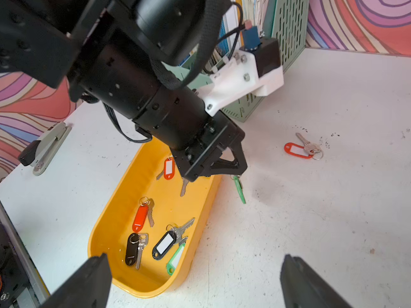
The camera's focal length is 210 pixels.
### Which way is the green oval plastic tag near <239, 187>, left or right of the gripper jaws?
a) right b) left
a) right

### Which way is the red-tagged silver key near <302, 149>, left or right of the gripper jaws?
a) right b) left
a) right

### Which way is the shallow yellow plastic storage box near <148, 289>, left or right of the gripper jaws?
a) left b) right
a) left

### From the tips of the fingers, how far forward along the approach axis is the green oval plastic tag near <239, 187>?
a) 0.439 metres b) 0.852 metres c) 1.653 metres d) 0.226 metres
d) 0.226 metres

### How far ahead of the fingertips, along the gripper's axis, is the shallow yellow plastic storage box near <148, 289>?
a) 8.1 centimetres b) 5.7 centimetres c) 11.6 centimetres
c) 11.6 centimetres

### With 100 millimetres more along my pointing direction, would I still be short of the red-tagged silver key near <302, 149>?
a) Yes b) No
a) Yes

